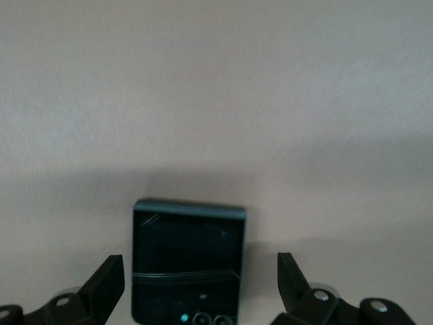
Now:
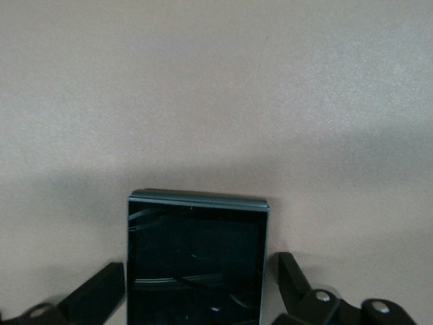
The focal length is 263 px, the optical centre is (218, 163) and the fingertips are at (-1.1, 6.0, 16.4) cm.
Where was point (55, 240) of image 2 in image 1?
[73, 228]
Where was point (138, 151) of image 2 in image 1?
[141, 155]
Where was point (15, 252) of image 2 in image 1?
[39, 237]
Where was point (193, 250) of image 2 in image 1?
[185, 250]
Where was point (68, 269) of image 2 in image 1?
[84, 253]
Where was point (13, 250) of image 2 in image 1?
[38, 235]
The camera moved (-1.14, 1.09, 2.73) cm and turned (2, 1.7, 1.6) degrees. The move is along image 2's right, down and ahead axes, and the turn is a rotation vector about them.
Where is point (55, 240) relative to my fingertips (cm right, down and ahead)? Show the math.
Match in image 1: (73, 228)
Lens distortion: small
Corrected for the turn = (73, 228) rotated by (-2, -1.7, -1.6) degrees = (63, 243)
Parallax in x = 63 - 55 = 8 px, too small to triangulate
Estimated depth ≈ 15.5 cm
Right of the camera = (x - centre x) · depth / focal length = (55 - 218) · 15.5 / 263 = -9.6 cm
Down from the camera = (y - centre y) · depth / focal length = (240 - 163) · 15.5 / 263 = 4.5 cm
Offset = (right, down, depth) - fingertips = (-9.6, 4.5, 15.5) - (-1.1, 6.0, 16.4) = (-8.5, -1.5, -0.9) cm
Would closing now pinch that exact spot? no
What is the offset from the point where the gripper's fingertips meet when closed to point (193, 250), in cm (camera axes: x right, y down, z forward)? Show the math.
Match in image 1: (185, 250)
Lens distortion: small
Corrected for the turn = (185, 250) rotated by (-2, -1.7, -1.6) degrees = (179, 262)
Parallax in x = 179 - 193 = -14 px
Pixels from centre = 179 - 218 = -39 px
Depth = (focal length · move right - pixels from centre · move ahead) / parallax = (263 · (-1.14) - (-39) · 2.73) / (-14) = (-299.82 - (-106.47)) / (-14) = -193.35 / (-14) = 13.8 cm
Right of the camera = (x - centre x) · depth / focal length = (193 - 218) · 13.8 / 263 = -1.3 cm
Down from the camera = (y - centre y) · depth / focal length = (250 - 163) · 13.8 / 263 = 4.6 cm
Offset = (right, down, depth) - fingertips = (-1.3, 4.6, 13.8) - (-1.1, 6.0, 16.4) = (-0.2, -1.4, -2.6) cm
Would closing now pinch that exact spot? maybe
